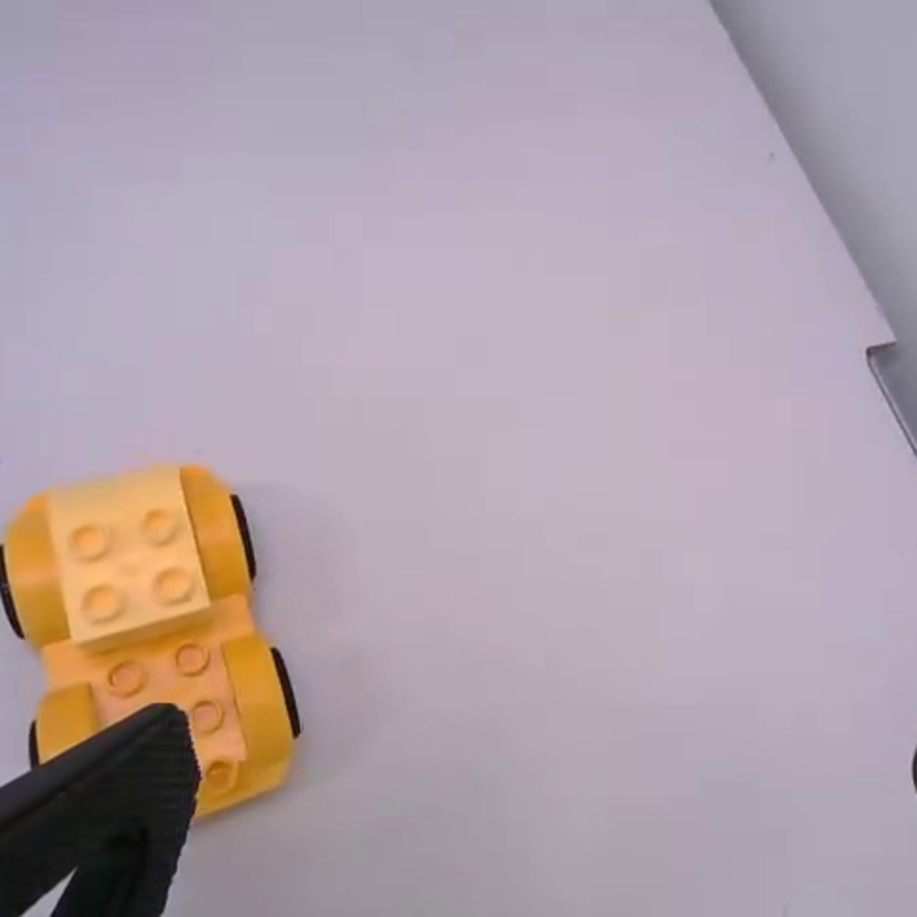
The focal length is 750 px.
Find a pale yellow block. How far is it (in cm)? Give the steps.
Location: (119, 530)
Edge pixels: (108, 479), (144, 638)
Span in the image = √((144 − 108)² + (638 − 479)²) = 163 px
Physical span ≈ 4.4 cm
Depth = focal length × physical span / span in the image = 750 × 4.4 / 163 = 20.2 cm
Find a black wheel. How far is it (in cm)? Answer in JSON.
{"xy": [285, 679], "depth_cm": 21.4}
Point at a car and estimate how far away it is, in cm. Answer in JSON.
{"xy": [123, 574], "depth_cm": 18.7}
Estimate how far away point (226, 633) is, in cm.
20.7
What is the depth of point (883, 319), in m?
0.405
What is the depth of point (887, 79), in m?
0.401
